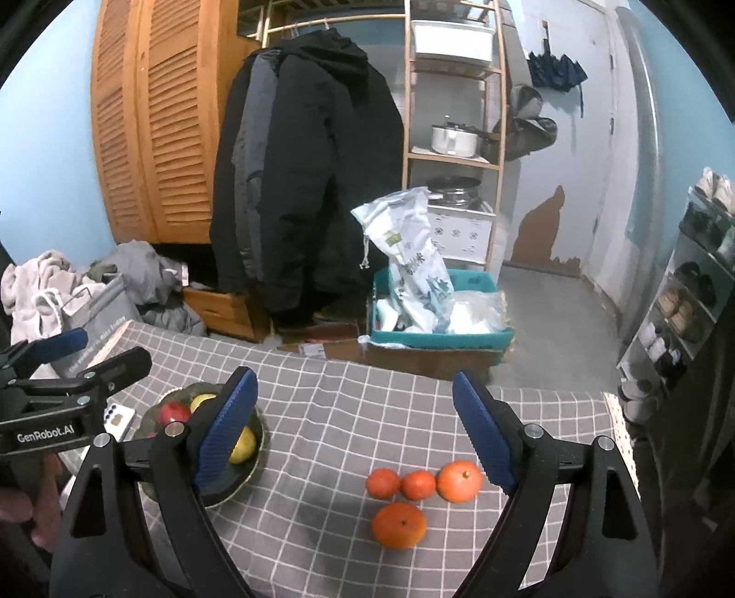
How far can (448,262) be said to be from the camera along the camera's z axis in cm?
85.5

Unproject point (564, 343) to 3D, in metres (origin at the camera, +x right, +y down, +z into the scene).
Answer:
(0.966, 0.213, 1.036)

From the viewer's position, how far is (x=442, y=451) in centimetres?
37.9

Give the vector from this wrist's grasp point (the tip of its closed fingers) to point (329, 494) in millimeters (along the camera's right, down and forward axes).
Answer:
(-37, 229, 186)

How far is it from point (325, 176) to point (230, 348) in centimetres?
44.2

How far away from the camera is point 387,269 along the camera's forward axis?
805 millimetres

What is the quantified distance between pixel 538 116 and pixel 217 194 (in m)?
0.999

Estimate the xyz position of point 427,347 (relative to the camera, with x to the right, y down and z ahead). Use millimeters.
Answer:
(166, 113, 631)

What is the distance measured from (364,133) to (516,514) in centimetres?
78.4

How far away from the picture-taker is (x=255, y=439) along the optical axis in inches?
13.83

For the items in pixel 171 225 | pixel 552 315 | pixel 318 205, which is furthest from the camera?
pixel 552 315

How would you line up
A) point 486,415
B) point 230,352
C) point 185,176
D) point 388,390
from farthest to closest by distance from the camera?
point 185,176, point 230,352, point 388,390, point 486,415

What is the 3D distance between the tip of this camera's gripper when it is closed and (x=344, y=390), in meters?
0.350

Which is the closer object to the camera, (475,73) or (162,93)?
(162,93)

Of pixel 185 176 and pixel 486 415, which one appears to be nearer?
pixel 486 415

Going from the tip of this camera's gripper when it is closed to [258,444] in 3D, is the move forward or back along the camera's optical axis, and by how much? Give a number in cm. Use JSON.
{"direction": "forward", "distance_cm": 21.2}

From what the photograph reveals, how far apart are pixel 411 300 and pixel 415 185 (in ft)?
1.880

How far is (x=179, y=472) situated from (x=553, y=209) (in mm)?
1900

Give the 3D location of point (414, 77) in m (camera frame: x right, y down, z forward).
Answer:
(0.220, -0.823, 0.809)

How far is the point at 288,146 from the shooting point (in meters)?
0.573

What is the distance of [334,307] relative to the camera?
3.531 ft

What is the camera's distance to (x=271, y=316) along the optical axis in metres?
1.057

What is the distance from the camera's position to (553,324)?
1.149m

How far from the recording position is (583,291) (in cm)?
138.4

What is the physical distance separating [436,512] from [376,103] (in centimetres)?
101.7

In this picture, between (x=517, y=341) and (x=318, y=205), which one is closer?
(x=318, y=205)

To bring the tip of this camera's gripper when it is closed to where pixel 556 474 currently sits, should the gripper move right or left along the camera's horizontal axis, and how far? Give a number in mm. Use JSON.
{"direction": "right", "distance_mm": 52}
